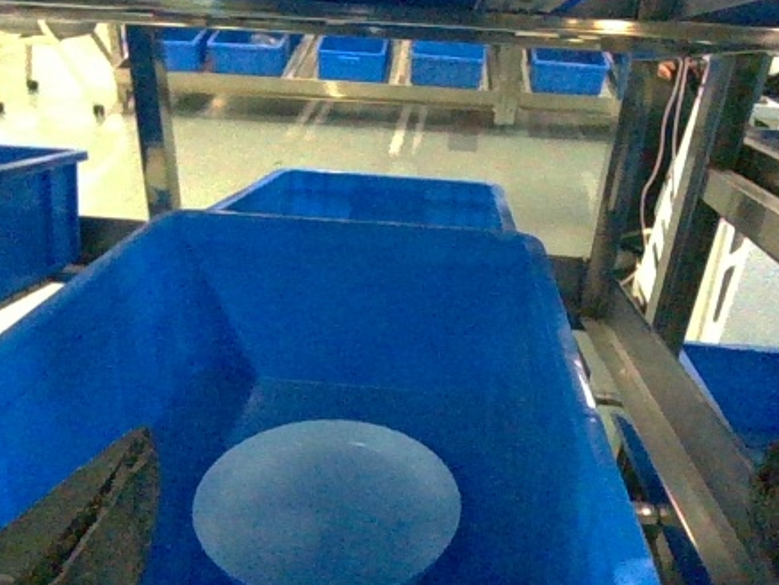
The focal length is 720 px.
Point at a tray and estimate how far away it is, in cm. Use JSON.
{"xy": [325, 514], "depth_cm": 51.8}
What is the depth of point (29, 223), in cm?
99.4
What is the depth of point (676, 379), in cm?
75.2
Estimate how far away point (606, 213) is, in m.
1.022
